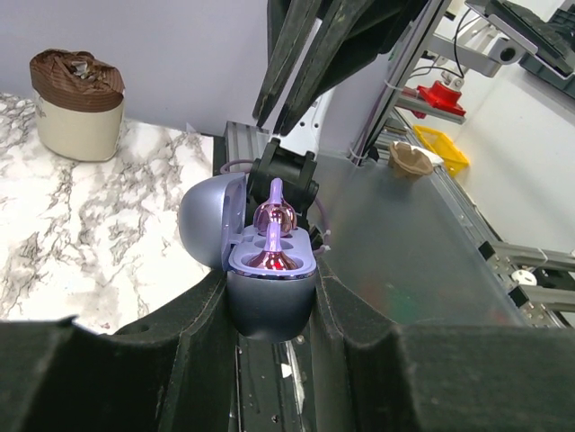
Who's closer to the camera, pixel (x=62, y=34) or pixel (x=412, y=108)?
pixel (x=62, y=34)
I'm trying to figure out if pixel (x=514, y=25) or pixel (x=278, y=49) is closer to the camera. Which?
pixel (x=278, y=49)
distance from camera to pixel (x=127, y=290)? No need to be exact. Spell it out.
forty centimetres
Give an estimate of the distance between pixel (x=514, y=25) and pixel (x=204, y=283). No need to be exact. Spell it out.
fifty-nine centimetres
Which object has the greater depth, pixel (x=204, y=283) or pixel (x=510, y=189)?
pixel (x=510, y=189)
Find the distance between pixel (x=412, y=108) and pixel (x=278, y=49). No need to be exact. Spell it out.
one hundred thirty-one centimetres
